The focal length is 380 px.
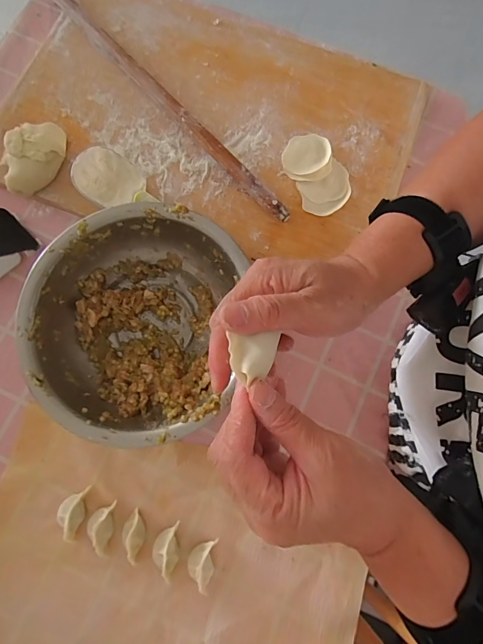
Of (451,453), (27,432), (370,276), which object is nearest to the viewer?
(370,276)

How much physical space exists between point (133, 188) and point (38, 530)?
1.482 ft

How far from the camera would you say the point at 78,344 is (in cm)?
51.8

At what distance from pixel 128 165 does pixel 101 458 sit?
384 millimetres

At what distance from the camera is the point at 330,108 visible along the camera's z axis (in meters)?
0.557

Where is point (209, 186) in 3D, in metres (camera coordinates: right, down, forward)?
(-0.046, -0.197, 0.536)

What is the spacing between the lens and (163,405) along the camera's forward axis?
0.492 meters

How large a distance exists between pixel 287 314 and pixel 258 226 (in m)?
0.323

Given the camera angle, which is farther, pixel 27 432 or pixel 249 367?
pixel 27 432

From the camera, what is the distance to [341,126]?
55.2 cm

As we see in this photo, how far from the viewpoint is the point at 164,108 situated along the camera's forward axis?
0.543 meters

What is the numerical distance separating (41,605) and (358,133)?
29.36 inches

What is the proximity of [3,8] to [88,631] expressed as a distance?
197.2 cm

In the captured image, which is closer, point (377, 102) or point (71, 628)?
point (71, 628)

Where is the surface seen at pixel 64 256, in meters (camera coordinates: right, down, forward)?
(-0.220, -0.083, 0.473)

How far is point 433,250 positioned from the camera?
0.897ft

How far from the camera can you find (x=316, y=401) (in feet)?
1.777

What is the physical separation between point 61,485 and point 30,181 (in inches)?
15.80

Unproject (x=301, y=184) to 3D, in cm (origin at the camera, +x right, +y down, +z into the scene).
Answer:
(8.7, -20.0, 53.2)

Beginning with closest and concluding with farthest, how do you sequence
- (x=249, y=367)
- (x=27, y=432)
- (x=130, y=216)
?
(x=249, y=367)
(x=130, y=216)
(x=27, y=432)

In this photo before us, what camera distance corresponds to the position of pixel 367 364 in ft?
1.818

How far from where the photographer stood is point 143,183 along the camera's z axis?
50.2 centimetres

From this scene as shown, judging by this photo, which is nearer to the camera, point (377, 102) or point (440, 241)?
point (440, 241)
